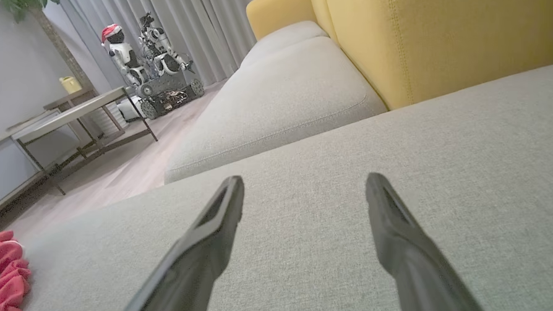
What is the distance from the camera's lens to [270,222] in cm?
31.4

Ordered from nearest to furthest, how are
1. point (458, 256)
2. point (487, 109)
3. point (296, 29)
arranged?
point (458, 256)
point (487, 109)
point (296, 29)

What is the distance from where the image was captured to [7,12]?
9.857 ft

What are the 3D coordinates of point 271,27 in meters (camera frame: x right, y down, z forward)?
(-0.041, -1.199, 2.877)

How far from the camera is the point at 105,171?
229.4 cm

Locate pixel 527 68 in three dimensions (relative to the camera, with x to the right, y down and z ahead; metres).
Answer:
(0.464, -0.163, 0.523)

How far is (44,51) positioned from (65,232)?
3629 mm

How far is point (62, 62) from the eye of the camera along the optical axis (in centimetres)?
347.1

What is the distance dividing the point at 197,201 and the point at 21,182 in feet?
8.344

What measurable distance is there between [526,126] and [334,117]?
0.388 m

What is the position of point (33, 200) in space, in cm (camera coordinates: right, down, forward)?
(-184.1, 33.9, 240.5)

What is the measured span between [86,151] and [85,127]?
0.820 feet

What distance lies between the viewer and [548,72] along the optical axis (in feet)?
1.278

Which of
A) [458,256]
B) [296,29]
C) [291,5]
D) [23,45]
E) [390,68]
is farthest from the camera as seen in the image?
[23,45]

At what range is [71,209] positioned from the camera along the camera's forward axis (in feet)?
6.124

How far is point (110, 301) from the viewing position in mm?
318

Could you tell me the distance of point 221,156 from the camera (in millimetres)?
707

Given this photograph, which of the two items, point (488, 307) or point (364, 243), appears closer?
point (488, 307)

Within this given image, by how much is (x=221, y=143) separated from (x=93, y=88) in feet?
10.258

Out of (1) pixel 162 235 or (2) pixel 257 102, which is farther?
(2) pixel 257 102

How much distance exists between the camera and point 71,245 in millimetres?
480

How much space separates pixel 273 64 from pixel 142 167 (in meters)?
1.250

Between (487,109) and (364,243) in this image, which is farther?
(487,109)
